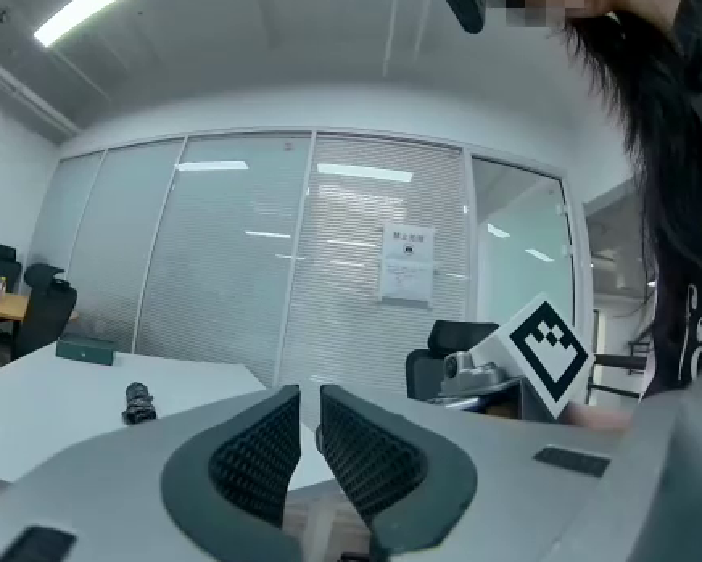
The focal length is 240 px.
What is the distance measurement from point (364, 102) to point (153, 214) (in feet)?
6.02

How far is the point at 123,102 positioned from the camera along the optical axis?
60.01 inches

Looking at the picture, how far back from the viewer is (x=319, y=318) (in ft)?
4.52

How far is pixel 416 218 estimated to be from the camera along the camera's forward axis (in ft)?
4.89

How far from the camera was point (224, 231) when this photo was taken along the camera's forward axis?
4.654 feet

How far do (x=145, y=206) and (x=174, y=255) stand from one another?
0.55 meters

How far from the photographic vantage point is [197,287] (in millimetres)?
1358

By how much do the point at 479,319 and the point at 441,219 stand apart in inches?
25.62

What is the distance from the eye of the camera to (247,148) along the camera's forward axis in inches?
59.50

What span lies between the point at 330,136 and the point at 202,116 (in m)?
1.14

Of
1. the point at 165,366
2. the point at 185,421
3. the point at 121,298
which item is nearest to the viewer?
the point at 185,421

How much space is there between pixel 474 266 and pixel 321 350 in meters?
1.04

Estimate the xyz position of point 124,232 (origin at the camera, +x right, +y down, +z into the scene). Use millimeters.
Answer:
(-1737, -370, 1371)

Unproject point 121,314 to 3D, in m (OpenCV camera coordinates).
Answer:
(-1.645, 0.273, 1.289)

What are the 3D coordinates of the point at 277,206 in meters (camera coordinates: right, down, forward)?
(-0.459, -0.477, 1.458)

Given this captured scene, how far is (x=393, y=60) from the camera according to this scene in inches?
66.61

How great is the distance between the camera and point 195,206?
4.696 feet

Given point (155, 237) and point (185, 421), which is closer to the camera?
point (185, 421)

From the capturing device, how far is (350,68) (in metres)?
1.66

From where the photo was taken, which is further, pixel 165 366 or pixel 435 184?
pixel 435 184

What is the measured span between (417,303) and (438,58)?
2199 mm

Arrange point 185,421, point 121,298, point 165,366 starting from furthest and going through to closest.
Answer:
point 121,298, point 165,366, point 185,421

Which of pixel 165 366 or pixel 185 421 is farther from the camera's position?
pixel 165 366
